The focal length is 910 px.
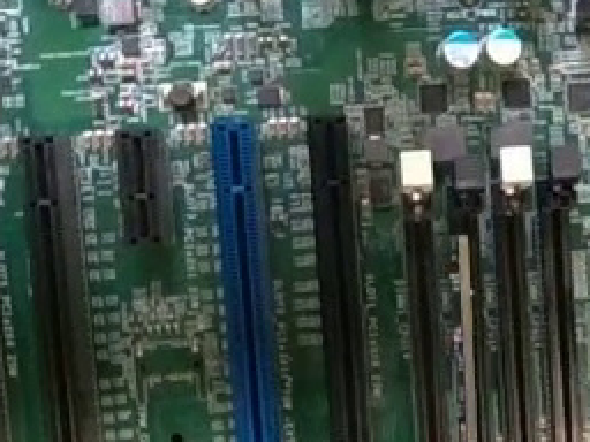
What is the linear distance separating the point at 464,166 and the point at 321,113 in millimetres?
33

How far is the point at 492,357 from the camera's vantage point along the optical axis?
202 millimetres

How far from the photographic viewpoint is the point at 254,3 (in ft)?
0.68

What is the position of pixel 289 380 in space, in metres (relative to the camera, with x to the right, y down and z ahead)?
(-0.001, 0.036, 0.207)

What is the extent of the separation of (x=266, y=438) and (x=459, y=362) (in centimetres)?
4.6

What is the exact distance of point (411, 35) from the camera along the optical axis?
20.4cm

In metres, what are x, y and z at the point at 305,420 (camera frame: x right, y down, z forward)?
(0.003, 0.046, 0.207)

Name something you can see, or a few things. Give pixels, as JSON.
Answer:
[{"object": "ram", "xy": [471, 383]}]

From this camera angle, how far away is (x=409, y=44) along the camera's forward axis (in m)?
0.20

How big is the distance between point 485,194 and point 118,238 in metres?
0.08

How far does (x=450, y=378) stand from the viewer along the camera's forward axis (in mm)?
202

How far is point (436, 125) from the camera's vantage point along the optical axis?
0.20 metres

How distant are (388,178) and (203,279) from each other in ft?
0.16

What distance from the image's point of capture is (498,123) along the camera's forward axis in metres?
0.20

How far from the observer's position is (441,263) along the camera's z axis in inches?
7.94
